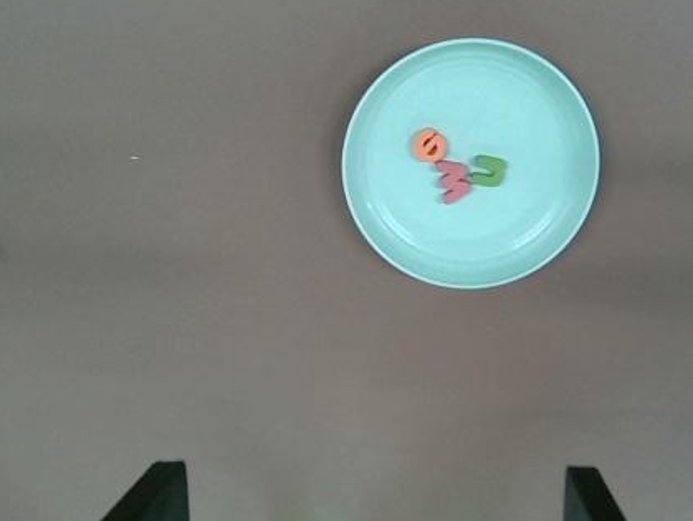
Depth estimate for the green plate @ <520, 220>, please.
Somewhere near 51.4 cm.
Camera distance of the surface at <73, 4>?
Roughly 50.3 cm from the viewpoint.
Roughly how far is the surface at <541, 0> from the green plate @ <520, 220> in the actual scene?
Roughly 17.0 cm in a straight line.
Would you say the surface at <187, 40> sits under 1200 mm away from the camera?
Yes.
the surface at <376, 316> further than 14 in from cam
Yes.
